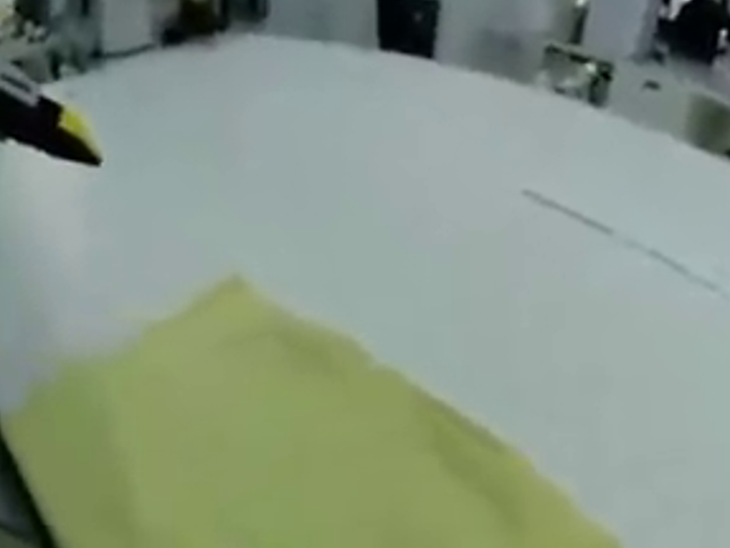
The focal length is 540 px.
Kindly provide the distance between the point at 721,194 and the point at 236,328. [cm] 76.4 centimetres
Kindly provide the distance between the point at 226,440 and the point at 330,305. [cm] 14.8 centimetres
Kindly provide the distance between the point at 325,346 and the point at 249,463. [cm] 10.1 centimetres
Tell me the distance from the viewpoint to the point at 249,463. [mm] 273 millimetres
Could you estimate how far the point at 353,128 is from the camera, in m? 0.812 metres
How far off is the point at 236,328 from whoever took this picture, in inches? 14.7 inches
